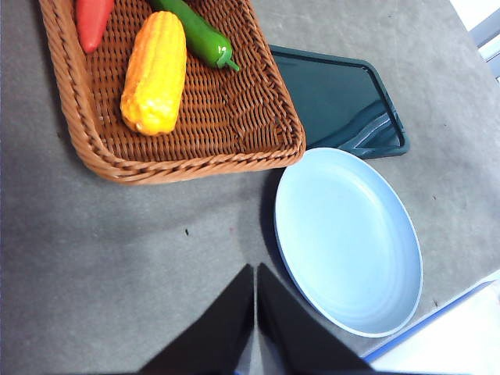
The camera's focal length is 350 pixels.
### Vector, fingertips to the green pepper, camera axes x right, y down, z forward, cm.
[-5.0, -17.2, 22.5]

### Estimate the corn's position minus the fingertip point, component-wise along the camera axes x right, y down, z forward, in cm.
[-7.8, -10.4, 14.5]

